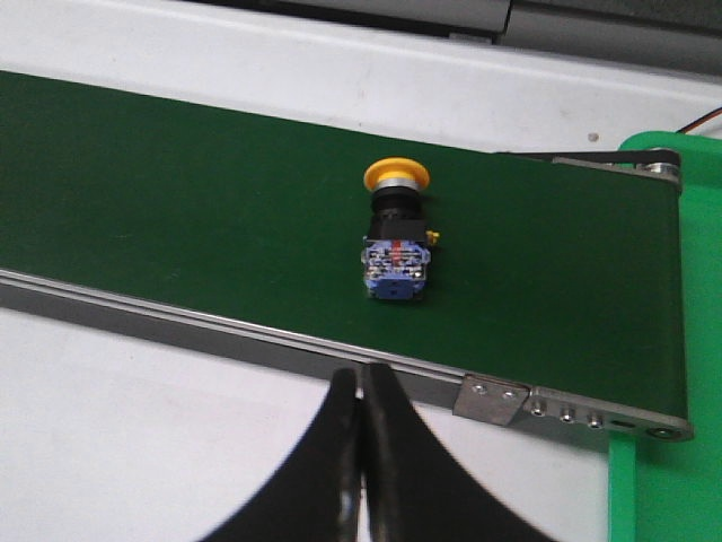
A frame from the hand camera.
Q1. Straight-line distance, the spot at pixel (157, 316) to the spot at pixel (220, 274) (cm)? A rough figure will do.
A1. About 5 cm.

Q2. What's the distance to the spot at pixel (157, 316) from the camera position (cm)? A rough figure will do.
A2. About 32 cm.

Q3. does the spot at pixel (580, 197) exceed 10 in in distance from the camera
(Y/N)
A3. Y.

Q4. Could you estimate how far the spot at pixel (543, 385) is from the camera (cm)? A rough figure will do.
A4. About 28 cm.

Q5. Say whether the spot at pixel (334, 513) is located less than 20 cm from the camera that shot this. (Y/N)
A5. Y.

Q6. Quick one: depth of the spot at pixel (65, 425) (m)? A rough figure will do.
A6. About 0.34 m.

